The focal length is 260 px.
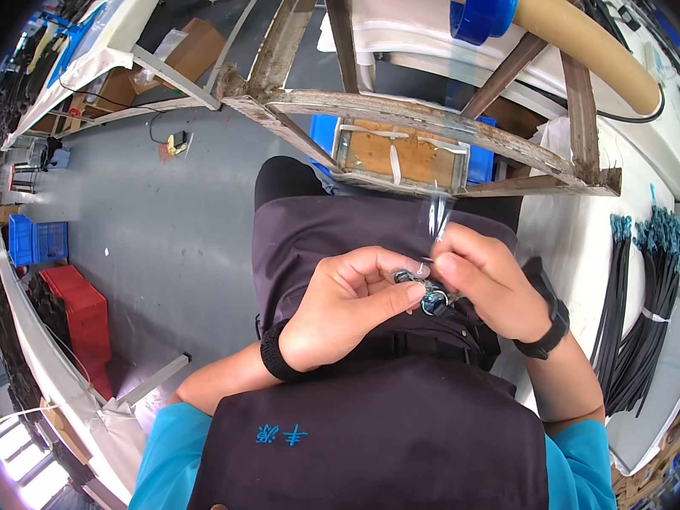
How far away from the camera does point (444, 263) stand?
0.603 ft

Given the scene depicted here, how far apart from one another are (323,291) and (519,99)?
1.951 feet

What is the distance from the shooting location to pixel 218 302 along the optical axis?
1.162 m

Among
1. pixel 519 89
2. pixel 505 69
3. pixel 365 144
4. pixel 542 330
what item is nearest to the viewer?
pixel 542 330

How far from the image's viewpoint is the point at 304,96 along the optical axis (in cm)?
18.4

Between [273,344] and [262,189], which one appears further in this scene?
[262,189]

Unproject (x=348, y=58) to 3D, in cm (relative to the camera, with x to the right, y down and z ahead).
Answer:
(1.3, -39.8, 42.1)

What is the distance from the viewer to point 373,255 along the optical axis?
0.200 m

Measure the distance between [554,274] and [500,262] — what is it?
0.364m

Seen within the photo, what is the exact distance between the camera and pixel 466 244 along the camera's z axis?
0.605 feet

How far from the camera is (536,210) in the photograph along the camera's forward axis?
0.506 meters

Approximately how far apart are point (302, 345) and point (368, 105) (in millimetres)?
192

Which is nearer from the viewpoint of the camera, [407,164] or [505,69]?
[505,69]

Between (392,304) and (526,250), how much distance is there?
556mm

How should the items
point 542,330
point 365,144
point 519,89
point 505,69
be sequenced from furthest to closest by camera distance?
point 365,144, point 519,89, point 505,69, point 542,330

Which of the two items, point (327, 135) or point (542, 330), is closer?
point (542, 330)

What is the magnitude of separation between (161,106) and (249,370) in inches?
57.69

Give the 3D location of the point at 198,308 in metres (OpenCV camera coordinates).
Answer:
(-0.723, 0.268, 1.173)

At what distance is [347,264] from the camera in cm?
20.1

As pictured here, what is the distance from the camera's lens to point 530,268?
214 mm

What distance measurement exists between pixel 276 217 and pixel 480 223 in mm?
373

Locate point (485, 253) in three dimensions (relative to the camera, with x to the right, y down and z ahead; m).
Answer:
(0.109, -0.001, 0.176)

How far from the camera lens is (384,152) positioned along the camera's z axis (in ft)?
2.054
